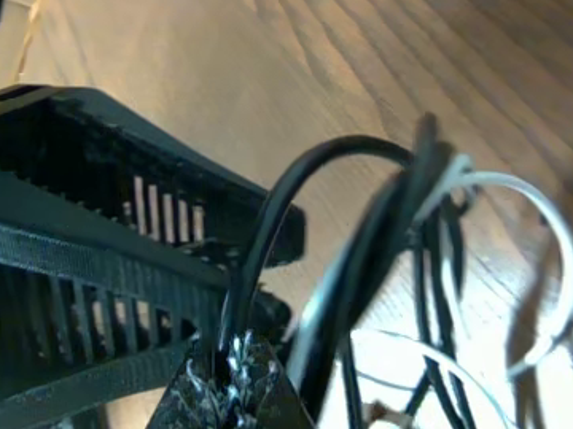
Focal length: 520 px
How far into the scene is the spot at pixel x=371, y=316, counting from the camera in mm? ~259 millimeters.
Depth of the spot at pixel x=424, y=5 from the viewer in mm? ~249 millimeters.
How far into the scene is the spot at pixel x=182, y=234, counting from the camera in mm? ~141 millimeters.
